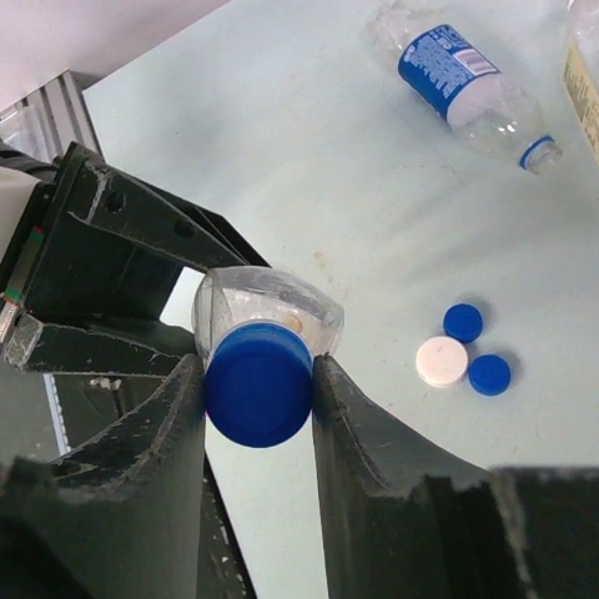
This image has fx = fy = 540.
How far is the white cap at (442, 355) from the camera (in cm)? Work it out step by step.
Actual size ≈ 4.0 cm
Edge pixels: (442, 336), (442, 387)
Apparent size = 387 - 336 = 51 px
Depth = focal length · actual size / apparent size = 540 · 4.0 / 51 = 42.4 cm
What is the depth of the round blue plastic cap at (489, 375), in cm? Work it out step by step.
Actual size ≈ 3.1 cm
Edge pixels: (489, 355), (489, 396)
Apparent size = 396 - 355 = 41 px
Depth = focal length · actual size / apparent size = 540 · 3.1 / 41 = 40.8 cm
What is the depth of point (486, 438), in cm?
39.8
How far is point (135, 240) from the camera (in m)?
0.202
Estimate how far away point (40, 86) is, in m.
0.727
